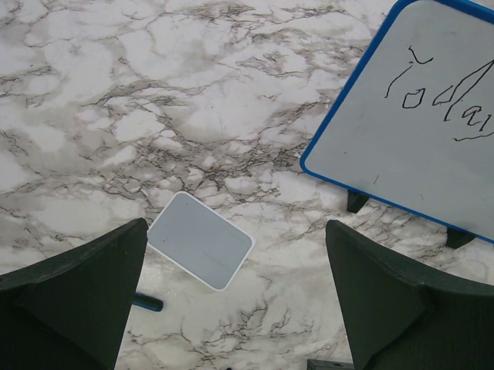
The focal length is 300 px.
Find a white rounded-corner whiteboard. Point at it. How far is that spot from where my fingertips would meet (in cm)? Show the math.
Where the fingertips would meet: at (235, 227), depth ~ 14.9 cm
White rounded-corner whiteboard: at (203, 243), depth ~ 32.1 cm
Ahead = object depth - fingertip depth = 32.1 - 14.9 = 17.2 cm
Right of the fingertips ~ -4.2 cm
Down from the fingertips ~ 3.9 cm
Total distance = sqrt(ahead**2 + right**2 + down**2) = sqrt(17.2**2 + (-4.2)**2 + 3.9**2) = 18.1 cm
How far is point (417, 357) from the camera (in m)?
0.071
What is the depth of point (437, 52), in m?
0.217
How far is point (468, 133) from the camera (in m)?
0.263
